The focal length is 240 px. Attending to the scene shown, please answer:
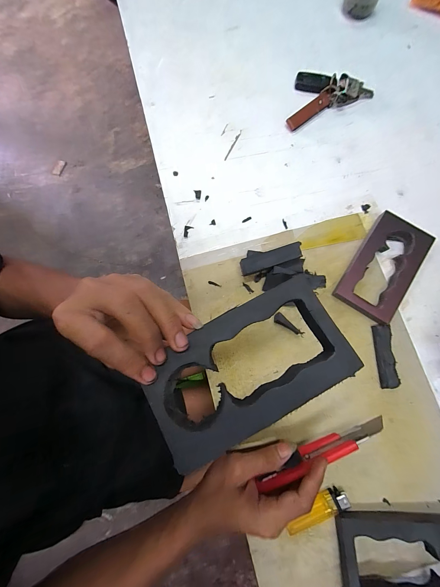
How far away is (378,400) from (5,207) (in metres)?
1.741

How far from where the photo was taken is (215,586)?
2.889ft

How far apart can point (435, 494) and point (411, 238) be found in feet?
1.072

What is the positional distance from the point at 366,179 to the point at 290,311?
0.247 m

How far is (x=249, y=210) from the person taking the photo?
1.254 ft

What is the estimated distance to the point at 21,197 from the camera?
1252mm

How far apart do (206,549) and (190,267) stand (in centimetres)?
110.2

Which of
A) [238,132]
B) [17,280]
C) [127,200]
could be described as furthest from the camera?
[127,200]

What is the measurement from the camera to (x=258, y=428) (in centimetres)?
16.3

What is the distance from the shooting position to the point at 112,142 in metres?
1.267

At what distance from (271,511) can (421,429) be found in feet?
0.762

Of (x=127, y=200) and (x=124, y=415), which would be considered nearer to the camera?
(x=124, y=415)

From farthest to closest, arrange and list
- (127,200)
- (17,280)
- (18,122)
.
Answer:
(18,122) → (127,200) → (17,280)

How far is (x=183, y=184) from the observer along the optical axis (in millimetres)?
397

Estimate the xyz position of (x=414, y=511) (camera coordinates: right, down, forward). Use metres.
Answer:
(0.237, 0.265, 0.298)

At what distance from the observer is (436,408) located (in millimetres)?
319

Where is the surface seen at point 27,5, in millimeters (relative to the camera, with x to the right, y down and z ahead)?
(-1246, -1863, 1581)

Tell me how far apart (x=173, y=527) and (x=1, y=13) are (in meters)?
2.742

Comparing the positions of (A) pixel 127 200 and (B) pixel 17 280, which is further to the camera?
(A) pixel 127 200

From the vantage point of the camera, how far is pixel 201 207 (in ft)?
1.273

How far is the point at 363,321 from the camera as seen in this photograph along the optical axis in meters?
0.338

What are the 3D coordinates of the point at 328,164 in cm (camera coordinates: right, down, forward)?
(17.5, -20.9, 39.4)

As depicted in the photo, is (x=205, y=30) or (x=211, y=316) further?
(x=205, y=30)
